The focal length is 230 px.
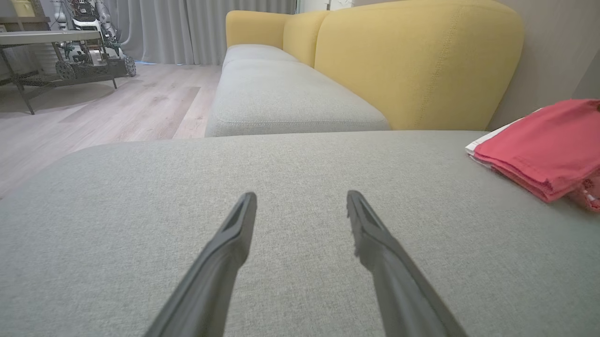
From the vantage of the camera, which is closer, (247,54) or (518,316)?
(518,316)

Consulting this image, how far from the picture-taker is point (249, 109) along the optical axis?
0.646 m

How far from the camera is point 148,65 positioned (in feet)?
9.869

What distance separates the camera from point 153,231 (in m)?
0.222

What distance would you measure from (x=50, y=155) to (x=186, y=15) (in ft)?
9.531

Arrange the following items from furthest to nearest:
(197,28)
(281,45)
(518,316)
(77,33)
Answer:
(197,28)
(281,45)
(77,33)
(518,316)

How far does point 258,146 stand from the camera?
0.393m

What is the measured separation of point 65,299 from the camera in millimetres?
165

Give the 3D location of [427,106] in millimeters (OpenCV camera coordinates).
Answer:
(378, -216, 669)

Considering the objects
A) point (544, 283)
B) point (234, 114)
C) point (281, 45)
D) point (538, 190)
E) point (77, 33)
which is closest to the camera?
point (544, 283)

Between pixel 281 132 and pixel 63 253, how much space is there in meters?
0.511

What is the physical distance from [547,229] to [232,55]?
76.04 inches

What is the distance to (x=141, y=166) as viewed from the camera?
0.322 metres

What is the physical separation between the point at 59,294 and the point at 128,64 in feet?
10.147

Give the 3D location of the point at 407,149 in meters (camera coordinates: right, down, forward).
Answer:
(0.194, -0.054, 0.412)

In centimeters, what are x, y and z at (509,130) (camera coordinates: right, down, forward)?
(35.2, -8.1, 37.1)

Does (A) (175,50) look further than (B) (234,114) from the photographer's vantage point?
Yes

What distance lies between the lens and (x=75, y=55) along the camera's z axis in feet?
6.969

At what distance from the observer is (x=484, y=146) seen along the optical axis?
37.5 cm

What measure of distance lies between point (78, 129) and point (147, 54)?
2520mm

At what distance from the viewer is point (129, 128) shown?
132.2 cm

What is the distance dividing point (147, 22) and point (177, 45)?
1.426 feet

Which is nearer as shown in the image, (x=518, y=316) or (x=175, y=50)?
(x=518, y=316)
